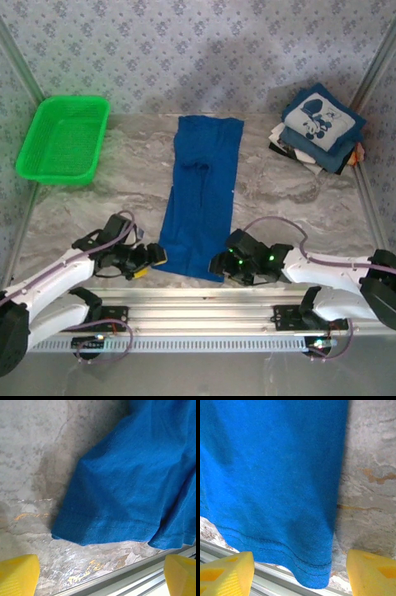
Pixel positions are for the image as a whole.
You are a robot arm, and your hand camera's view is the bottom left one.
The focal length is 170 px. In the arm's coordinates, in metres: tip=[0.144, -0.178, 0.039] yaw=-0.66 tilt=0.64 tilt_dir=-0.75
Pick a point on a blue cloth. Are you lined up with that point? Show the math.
Blue cloth: at (139, 480)
Going straight down, the gripper lands at: (85, 546)
Gap right in the image ~ 0.053 m
Gap up in the image ~ 0.030 m
Image right, in the arm's axes = (cos(yaw), sin(yaw)) = (cos(-0.66), sin(-0.66)) = (0.790, -0.613)
Image up, in the arm's axes = (-sin(yaw), cos(yaw)) = (0.613, 0.790)
Move = gap right * image right + gap up * image up = 0.053 * (0.790, -0.613) + 0.030 * (0.613, 0.790) = (0.060, -0.009) m
Target = tip + move = (0.144, -0.178) + (0.060, -0.009) = (0.204, -0.187) m
Distance to move = sqrt(0.060**2 + (-0.009)**2) = 0.061 m
Lined up (within 0.02 m)? 0.061 >= 0.02, so no
